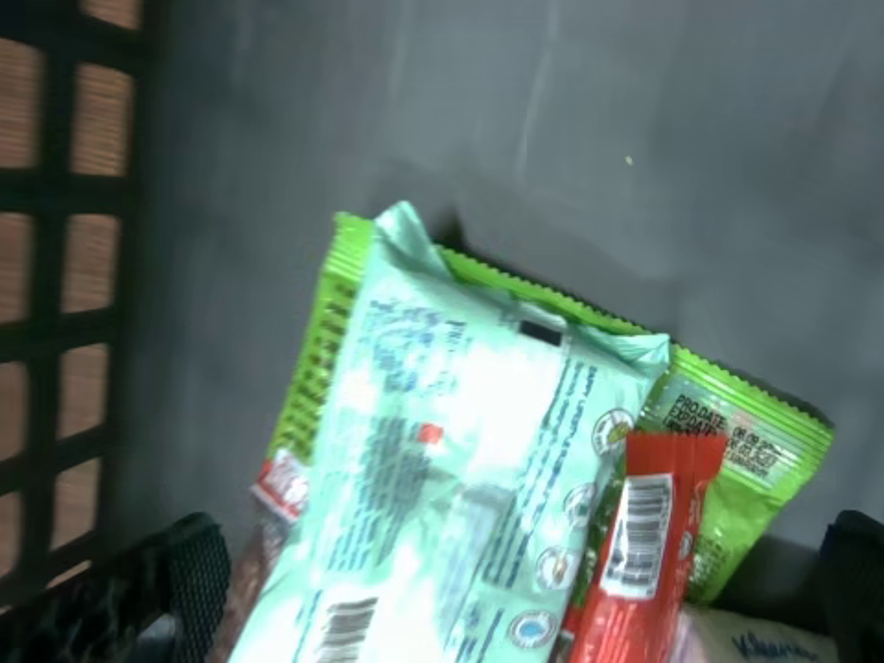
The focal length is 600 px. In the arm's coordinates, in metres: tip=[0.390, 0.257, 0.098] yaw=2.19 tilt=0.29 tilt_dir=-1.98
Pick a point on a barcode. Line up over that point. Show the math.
Barcode: at (643, 514)
Where the gripper would land: (556, 432)
Gap right in the picture: about 0.022 m
Gap up in the picture: about -0.023 m
Picture right, in the arm's axes = (cos(yaw), sin(yaw)) = (cos(2.19), sin(2.19)) = (-0.580, 0.814)
Picture up, in the arm's axes = (-sin(yaw), cos(yaw)) = (-0.814, -0.580)
Move = gap right * picture right + gap up * picture up = 0.022 * (-0.580, 0.814) + (-0.023) * (-0.814, -0.580) = (0.006, 0.031) m
Goal = tip + move = (0.390, 0.257) + (0.006, 0.031) = (0.396, 0.288) m
Length of the move = sqrt(0.006^2 + 0.031^2) = 0.032 m
Lined up to begin with (within 0.02 m)? 0.032 >= 0.02, so no
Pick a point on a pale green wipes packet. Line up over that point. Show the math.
Pale green wipes packet: at (483, 404)
Where the gripper would land: (556, 432)
Gap right in the picture: about -0.017 m
Gap up in the picture: about 0.007 m
Picture right, in the arm's axes = (cos(yaw), sin(yaw)) = (cos(2.19), sin(2.19)) = (-0.580, 0.814)
Picture up, in the arm's axes = (-sin(yaw), cos(yaw)) = (-0.814, -0.580)
Move = gap right * picture right + gap up * picture up = -0.017 * (-0.580, 0.814) + 0.007 * (-0.814, -0.580) = (0.004, -0.018) m
Goal = tip + move = (0.390, 0.257) + (0.004, -0.018) = (0.394, 0.239) m
Length of the move = sqrt(0.004^2 + (-0.018)^2) = 0.018 m
Lined up to begin with (within 0.02 m)? 0.018 < 0.02, so yes
